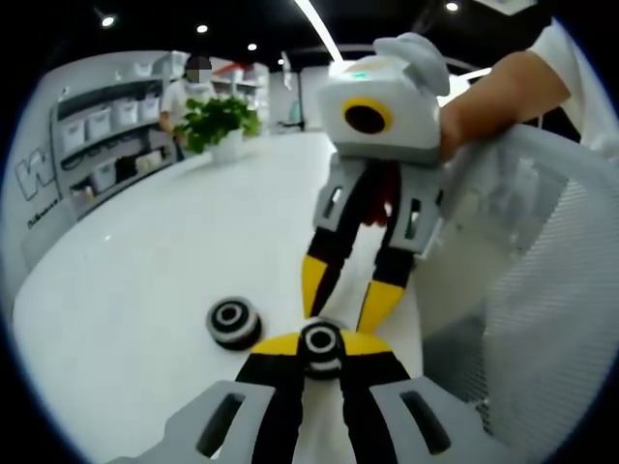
range to the point at (x=354, y=131): 0.11 m
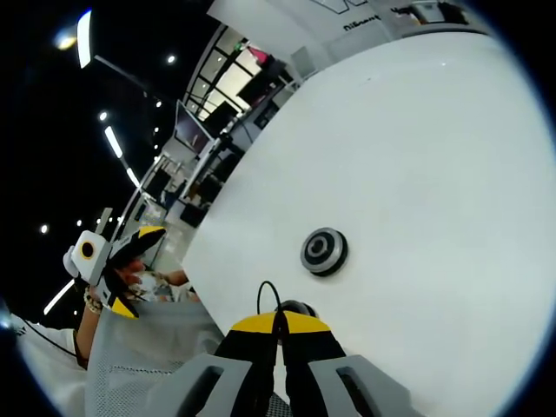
range to the point at (x=229, y=311): 0.23 m
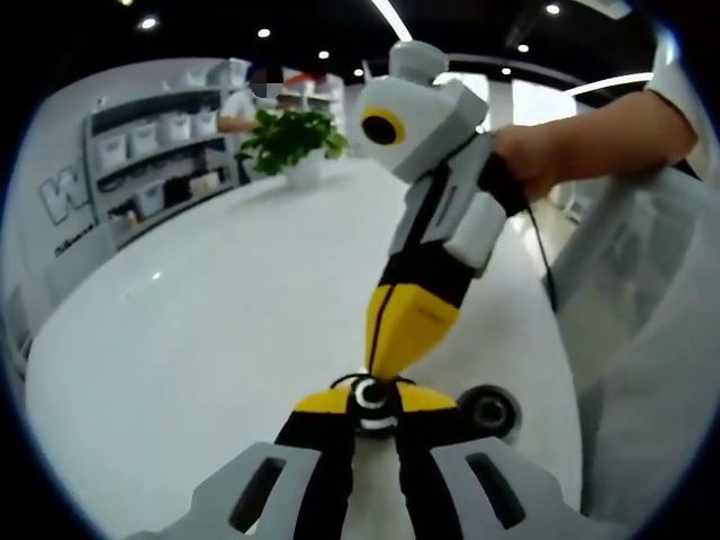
range to the point at (x=433, y=360): 0.16 m
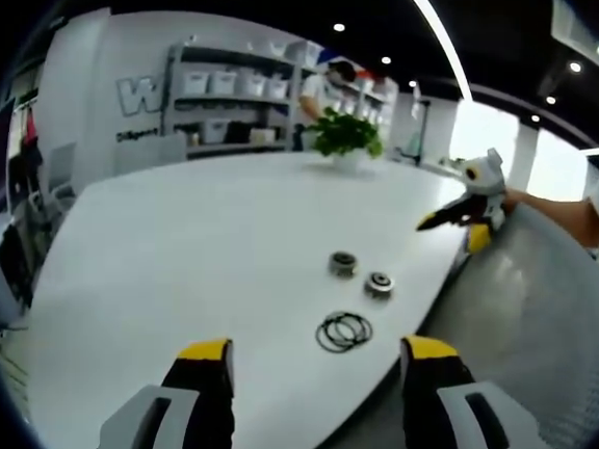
range to the point at (x=234, y=109): 2.46 m
